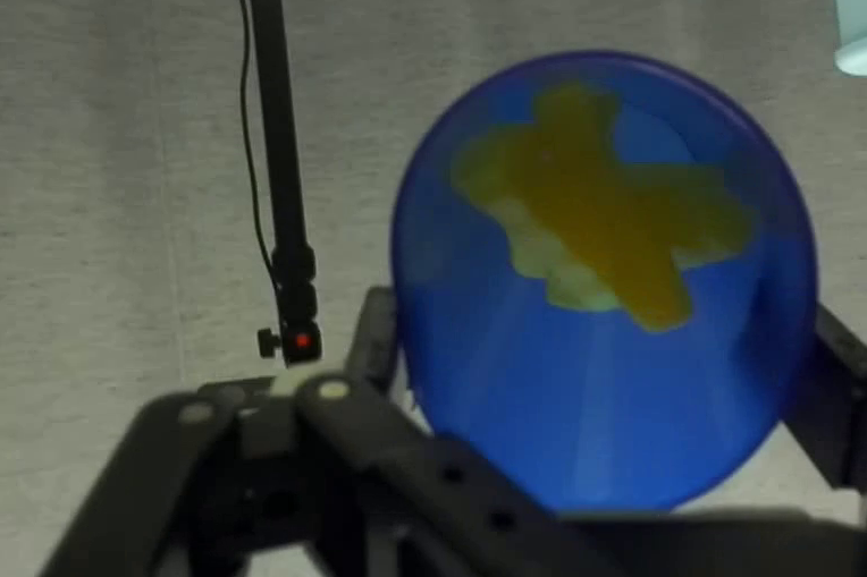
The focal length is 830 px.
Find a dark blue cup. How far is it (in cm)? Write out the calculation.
Position in the image: (584, 419)
Opposite edges: (397, 285), (816, 276)
Size in pixels = √((816 − 397)² + (285 − 276)²) = 419 px
Real size ≈ 7.3 cm
Depth = focal length × real size ÷ size in pixels = 830 × 7.3 ÷ 419 = 14.5 cm
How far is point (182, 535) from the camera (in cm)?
9.1
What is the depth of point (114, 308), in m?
0.985
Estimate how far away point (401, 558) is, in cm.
10.0
